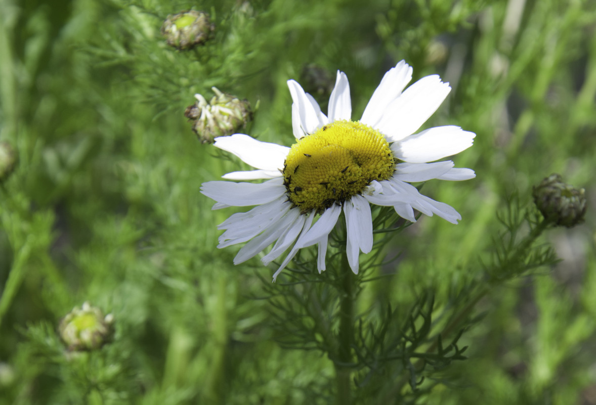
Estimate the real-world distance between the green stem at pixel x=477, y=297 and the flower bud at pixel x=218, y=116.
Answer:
around 5.0 cm
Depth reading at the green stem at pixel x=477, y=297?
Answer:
around 11.4 cm
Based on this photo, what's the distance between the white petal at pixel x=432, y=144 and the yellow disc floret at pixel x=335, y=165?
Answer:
around 1.4 cm
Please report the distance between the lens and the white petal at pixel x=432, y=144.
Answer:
around 10.2 cm
